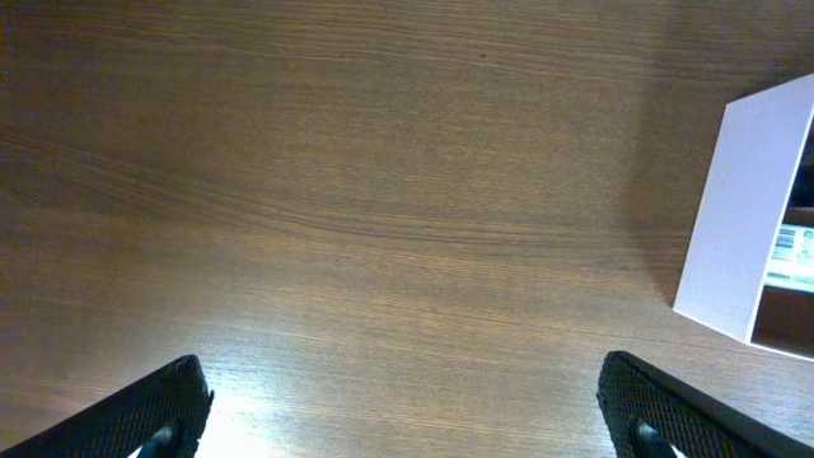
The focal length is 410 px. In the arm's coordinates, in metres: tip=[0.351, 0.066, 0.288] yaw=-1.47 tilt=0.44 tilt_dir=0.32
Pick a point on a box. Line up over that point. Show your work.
Box: pixel (735, 255)
Going straight down, the gripper lands at: (439, 256)
Gap right in the picture ≈ 0.225 m
Gap up in the picture ≈ 0.012 m
Picture right, in the arm's axes = (cos(yaw), sin(yaw)) = (cos(-1.47), sin(-1.47)) = (0.101, -0.995)
Picture up, in the arm's axes = (-sin(yaw), cos(yaw)) = (0.995, 0.101)
Move = gap right × picture right + gap up × picture up = 0.225 × (0.101, -0.995) + 0.012 × (0.995, 0.101) = (0.035, -0.223) m
New position = tip + move = (0.351, 0.066) + (0.035, -0.223) = (0.386, -0.157) m
Length of the move = √(0.035² + (-0.223)²) = 0.226 m
Lined up to begin with (within 0.02 m)? 0.226 ≥ 0.02, so no
